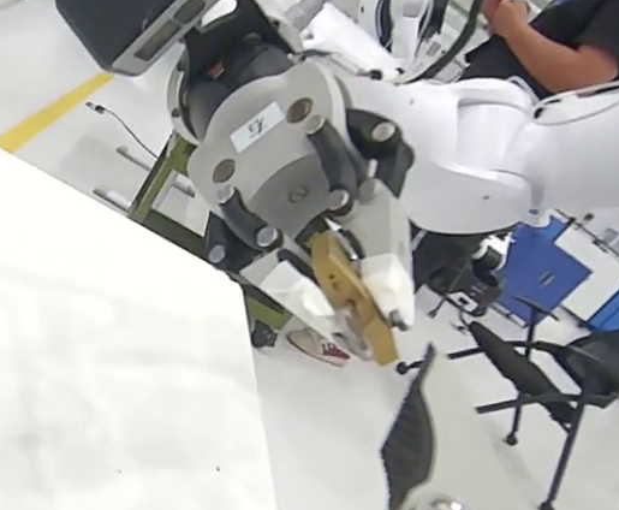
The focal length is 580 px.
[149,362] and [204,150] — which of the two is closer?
[204,150]

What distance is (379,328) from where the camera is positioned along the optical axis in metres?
0.204

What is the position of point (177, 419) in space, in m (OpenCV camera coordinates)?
(-0.104, 0.133, 0.452)

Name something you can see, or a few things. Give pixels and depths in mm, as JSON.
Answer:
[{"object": "lock", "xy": [373, 332], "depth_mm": 203}]

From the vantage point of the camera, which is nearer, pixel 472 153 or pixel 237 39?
pixel 237 39

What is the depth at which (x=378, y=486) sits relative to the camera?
6.182ft

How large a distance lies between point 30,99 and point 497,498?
3337mm

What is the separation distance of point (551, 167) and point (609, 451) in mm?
4208

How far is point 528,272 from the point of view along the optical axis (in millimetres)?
5196

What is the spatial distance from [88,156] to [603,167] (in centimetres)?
258.8

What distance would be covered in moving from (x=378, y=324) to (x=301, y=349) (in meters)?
2.170

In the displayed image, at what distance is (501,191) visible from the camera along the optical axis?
519 millimetres

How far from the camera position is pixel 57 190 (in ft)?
2.165

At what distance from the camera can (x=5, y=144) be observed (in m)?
2.276

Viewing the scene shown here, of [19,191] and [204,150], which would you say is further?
[19,191]

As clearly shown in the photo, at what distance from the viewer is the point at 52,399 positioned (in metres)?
0.373

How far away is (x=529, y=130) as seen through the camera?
20.94 inches

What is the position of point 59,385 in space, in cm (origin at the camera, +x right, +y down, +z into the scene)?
(-18.0, 9.4, 39.1)
